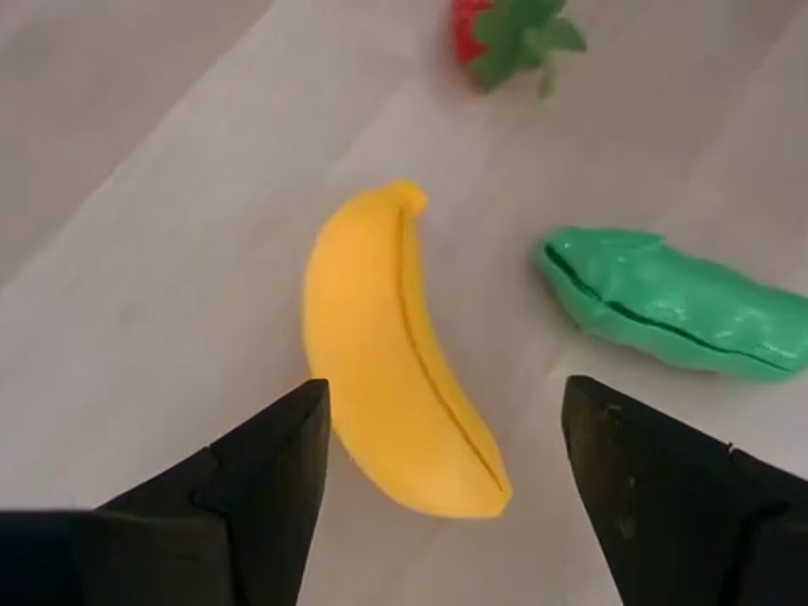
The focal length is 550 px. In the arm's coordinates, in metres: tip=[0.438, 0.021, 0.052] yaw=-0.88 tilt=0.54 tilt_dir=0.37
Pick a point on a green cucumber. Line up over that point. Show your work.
Green cucumber: pixel (682, 303)
Where the gripper would land: (413, 402)
Gap right in the picture ~ 0.077 m
Gap up in the picture ~ 0.026 m
Picture right, in the arm's axes = (cos(yaw), sin(yaw)) = (cos(-0.88), sin(-0.88)) = (0.637, -0.771)
Picture up, in the arm's axes = (-sin(yaw), cos(yaw)) = (0.771, 0.637)
Move = gap right * picture right + gap up * picture up = 0.077 * (0.637, -0.771) + 0.026 * (0.771, 0.637) = (0.069, -0.043) m
Target = tip + move = (0.438, 0.021) + (0.069, -0.043) = (0.507, -0.022) m
Length of the move = sqrt(0.069**2 + (-0.043)**2) = 0.081 m
Already lined up (within 0.02 m)? 0.081 >= 0.02, so no
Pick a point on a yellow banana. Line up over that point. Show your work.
Yellow banana: pixel (396, 361)
Where the gripper would land: (413, 402)
Gap right in the picture ~ -0.004 m
Gap up in the picture ~ 0.010 m
Picture right, in the arm's axes = (cos(yaw), sin(yaw)) = (cos(-0.88), sin(-0.88)) = (0.637, -0.771)
Picture up, in the arm's axes = (-sin(yaw), cos(yaw)) = (0.771, 0.637)
Move = gap right * picture right + gap up * picture up = -0.004 * (0.637, -0.771) + 0.010 * (0.771, 0.637) = (0.005, 0.009) m
Target = tip + move = (0.438, 0.021) + (0.005, 0.009) = (0.443, 0.030) m
Length of the move = sqrt(0.005**2 + 0.009**2) = 0.010 m
Already lined up (within 0.02 m)? 0.010 < 0.02, so yes
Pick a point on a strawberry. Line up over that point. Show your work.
Strawberry: pixel (514, 32)
Where the gripper would land: (413, 402)
Gap right in the picture ~ 0.031 m
Gap up in the picture ~ 0.102 m
Picture right, in the arm's axes = (cos(yaw), sin(yaw)) = (cos(-0.88), sin(-0.88)) = (0.637, -0.771)
Picture up, in the arm's axes = (-sin(yaw), cos(yaw)) = (0.771, 0.637)
Move = gap right * picture right + gap up * picture up = 0.031 * (0.637, -0.771) + 0.102 * (0.771, 0.637) = (0.098, 0.041) m
Target = tip + move = (0.438, 0.021) + (0.098, 0.041) = (0.536, 0.062) m
Length of the move = sqrt(0.098**2 + 0.041**2) = 0.106 m
Already lined up (within 0.02 m)? 0.106 >= 0.02, so no
